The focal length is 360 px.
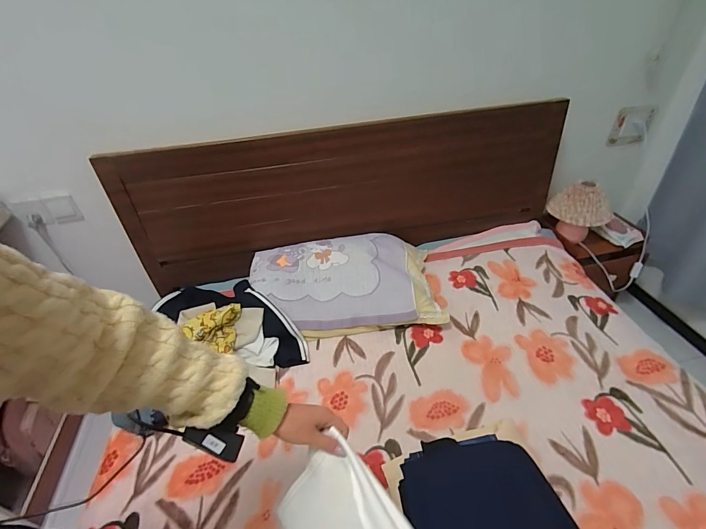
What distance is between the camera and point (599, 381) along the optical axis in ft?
2.977

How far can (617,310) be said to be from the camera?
111.6 centimetres

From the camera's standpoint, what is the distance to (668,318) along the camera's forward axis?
4.964ft

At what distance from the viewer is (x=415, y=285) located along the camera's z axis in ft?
3.615

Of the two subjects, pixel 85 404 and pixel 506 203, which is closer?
pixel 85 404

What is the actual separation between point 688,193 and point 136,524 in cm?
192.2

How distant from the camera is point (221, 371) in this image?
0.424m

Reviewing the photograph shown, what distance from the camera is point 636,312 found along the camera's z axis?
62.59 inches

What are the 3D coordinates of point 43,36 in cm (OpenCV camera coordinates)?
(-38.5, -28.4, 44.7)

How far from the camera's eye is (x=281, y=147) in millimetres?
1105

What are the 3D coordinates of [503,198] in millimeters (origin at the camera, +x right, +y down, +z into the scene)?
(582, -254, 1388)

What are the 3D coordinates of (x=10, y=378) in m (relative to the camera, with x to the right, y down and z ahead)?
(-0.265, 0.088, 0.278)

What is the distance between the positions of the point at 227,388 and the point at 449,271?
0.985 metres

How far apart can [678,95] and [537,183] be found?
671mm

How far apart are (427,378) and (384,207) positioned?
24.35 inches

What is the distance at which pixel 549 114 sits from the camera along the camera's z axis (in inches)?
48.13

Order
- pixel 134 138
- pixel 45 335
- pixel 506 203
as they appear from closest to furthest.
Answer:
pixel 45 335, pixel 134 138, pixel 506 203

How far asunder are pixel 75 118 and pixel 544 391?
1.411 m

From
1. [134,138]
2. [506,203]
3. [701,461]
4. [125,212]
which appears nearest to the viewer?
[701,461]

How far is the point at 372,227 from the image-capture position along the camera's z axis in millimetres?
1324

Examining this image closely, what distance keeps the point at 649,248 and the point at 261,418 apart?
67.40 inches

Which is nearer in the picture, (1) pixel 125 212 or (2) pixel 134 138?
(2) pixel 134 138

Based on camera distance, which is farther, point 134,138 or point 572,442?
point 134,138
